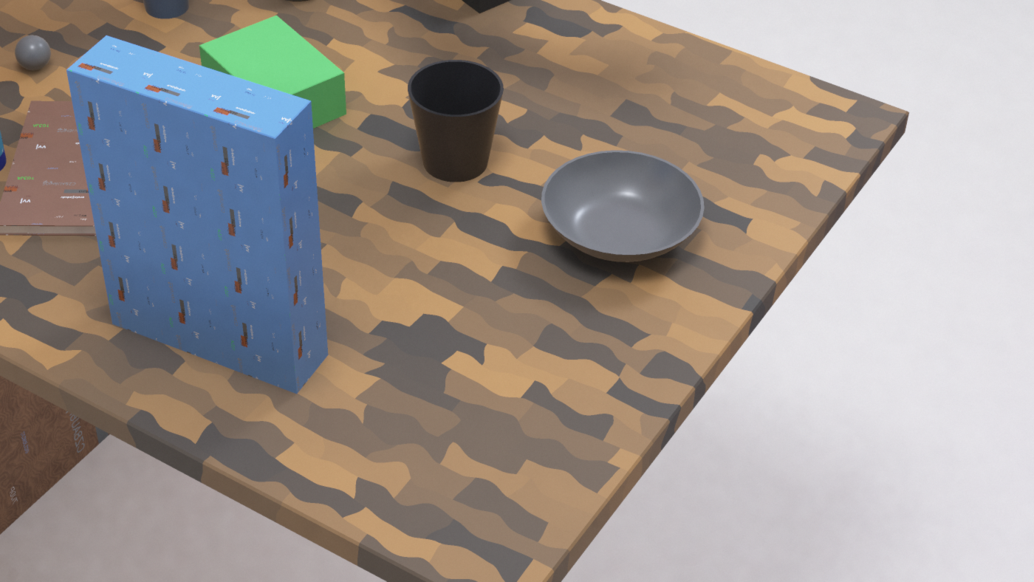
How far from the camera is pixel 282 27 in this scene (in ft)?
5.86

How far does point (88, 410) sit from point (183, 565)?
1.00 metres

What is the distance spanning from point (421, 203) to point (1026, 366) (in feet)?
4.67

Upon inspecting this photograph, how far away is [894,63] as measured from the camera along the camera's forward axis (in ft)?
11.01

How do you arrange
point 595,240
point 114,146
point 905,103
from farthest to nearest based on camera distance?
1. point 905,103
2. point 595,240
3. point 114,146

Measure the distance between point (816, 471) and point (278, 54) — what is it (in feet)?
3.90

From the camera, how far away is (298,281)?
1.41 m

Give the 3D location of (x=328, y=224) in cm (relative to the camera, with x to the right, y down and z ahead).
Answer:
(-17.6, -6.2, 164.3)

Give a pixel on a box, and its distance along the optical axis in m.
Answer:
[204, 210], 1.385 m

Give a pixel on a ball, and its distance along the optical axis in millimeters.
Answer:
(32,52), 1784 millimeters

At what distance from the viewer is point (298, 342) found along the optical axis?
4.757 feet

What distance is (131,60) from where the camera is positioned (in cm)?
136.4

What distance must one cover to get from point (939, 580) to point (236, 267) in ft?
4.53

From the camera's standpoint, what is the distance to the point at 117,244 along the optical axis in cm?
146.2

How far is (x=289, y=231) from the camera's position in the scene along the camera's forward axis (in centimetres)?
136.9

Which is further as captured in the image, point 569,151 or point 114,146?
point 569,151

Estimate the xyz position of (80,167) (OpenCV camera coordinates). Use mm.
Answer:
(-416, -118, 1676)

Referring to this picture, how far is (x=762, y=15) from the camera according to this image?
3.46m

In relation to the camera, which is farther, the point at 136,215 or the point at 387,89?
the point at 387,89
